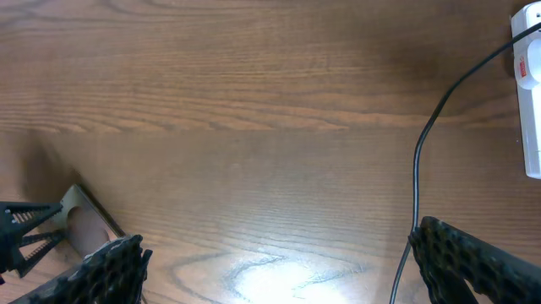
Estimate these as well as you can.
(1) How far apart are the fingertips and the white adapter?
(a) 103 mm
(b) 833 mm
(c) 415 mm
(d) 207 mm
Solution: (c)
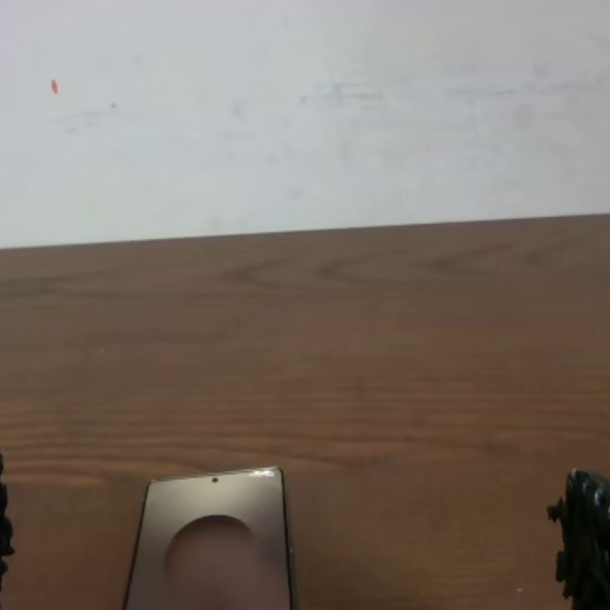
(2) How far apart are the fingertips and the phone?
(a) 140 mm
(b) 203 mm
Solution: (b)
